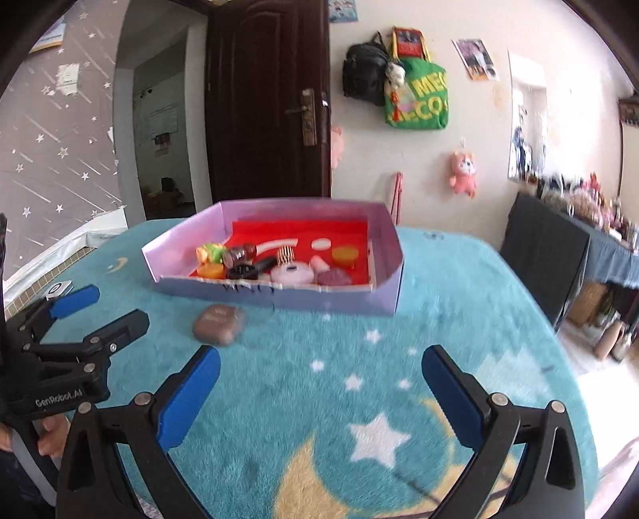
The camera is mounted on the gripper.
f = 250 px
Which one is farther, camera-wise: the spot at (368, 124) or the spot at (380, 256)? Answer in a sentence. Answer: The spot at (368, 124) is the more distant one.
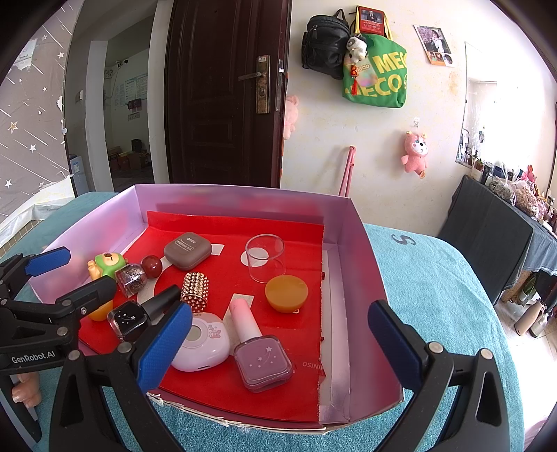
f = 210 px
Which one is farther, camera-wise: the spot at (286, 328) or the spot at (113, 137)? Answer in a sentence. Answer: The spot at (113, 137) is the more distant one.
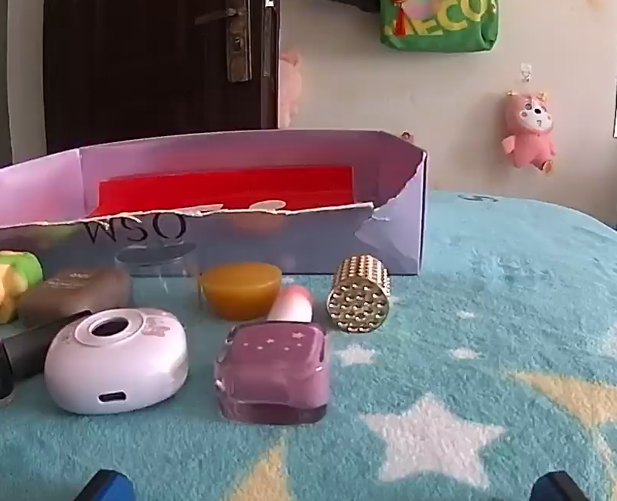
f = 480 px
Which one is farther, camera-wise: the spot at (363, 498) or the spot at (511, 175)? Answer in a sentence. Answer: The spot at (511, 175) is the more distant one.
